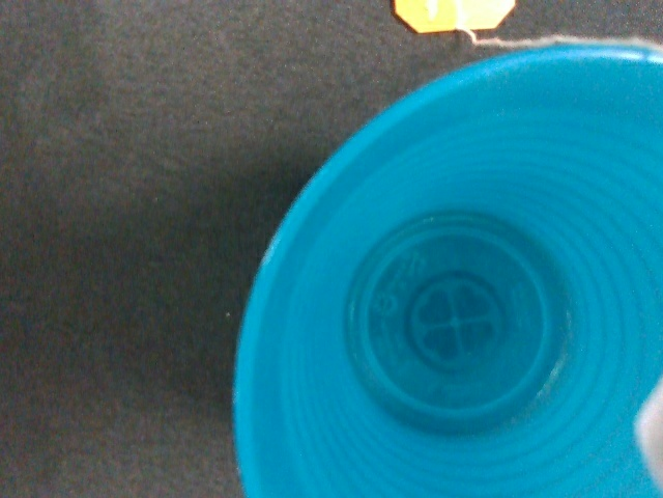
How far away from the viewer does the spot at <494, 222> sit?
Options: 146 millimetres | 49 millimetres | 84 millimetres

146 millimetres

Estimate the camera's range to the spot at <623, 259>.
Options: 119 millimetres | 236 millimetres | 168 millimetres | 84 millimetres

119 millimetres

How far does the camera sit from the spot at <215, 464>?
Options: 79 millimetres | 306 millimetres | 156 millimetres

156 millimetres

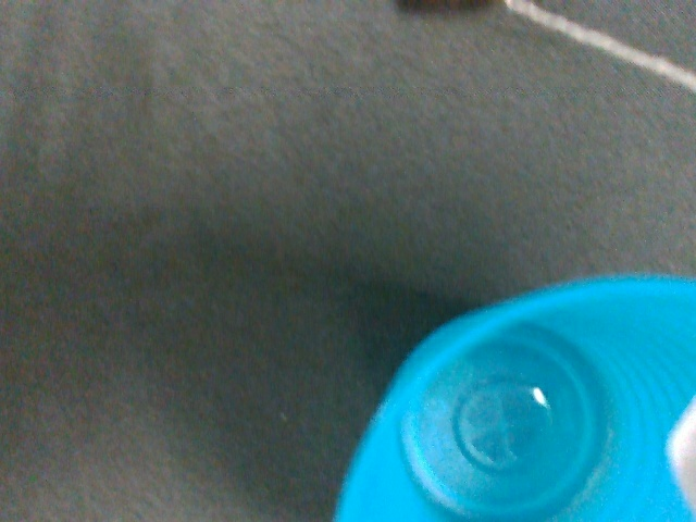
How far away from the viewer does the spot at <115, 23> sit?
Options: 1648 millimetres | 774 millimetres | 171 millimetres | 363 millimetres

171 millimetres

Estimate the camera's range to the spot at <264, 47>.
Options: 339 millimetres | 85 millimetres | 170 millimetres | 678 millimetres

170 millimetres

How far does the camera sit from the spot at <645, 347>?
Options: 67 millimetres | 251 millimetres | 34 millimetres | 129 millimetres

129 millimetres

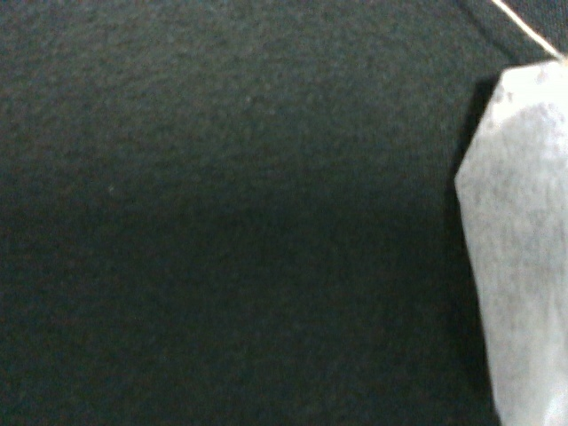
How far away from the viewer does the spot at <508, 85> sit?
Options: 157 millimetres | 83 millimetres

83 millimetres

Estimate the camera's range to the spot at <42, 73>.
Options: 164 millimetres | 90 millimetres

90 millimetres

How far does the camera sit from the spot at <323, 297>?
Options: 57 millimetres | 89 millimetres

89 millimetres

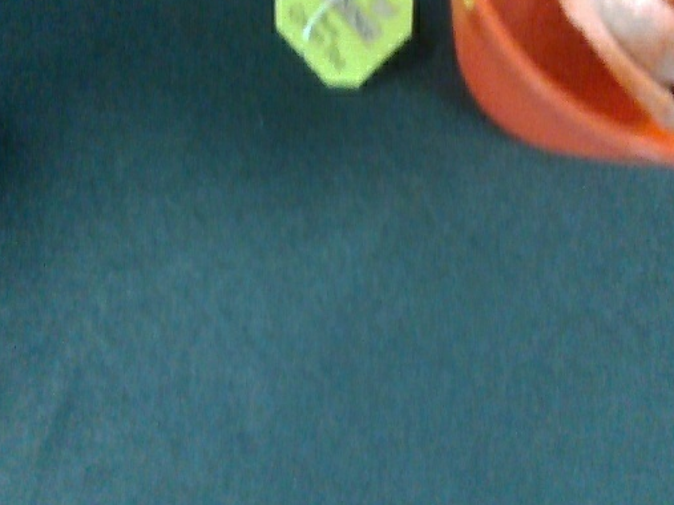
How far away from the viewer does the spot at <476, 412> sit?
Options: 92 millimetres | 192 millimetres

192 millimetres

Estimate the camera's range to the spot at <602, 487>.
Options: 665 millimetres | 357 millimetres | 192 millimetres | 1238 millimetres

192 millimetres

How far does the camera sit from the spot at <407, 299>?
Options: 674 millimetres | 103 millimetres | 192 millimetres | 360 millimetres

192 millimetres

